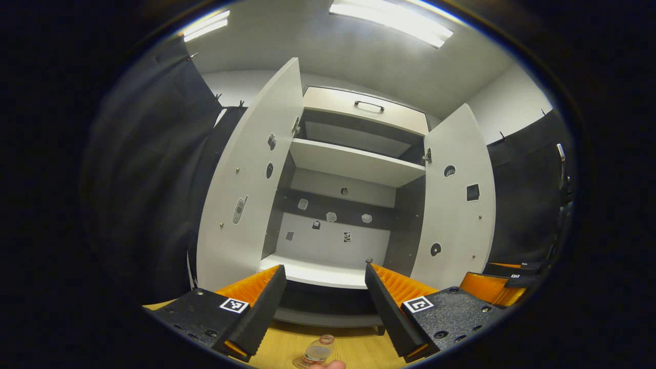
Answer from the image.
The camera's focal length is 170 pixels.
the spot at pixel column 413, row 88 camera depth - 62 in
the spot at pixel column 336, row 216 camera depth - 27 in
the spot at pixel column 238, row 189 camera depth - 9 in
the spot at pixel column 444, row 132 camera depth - 15 in
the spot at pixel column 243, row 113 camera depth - 40 in
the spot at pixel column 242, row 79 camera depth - 67 in
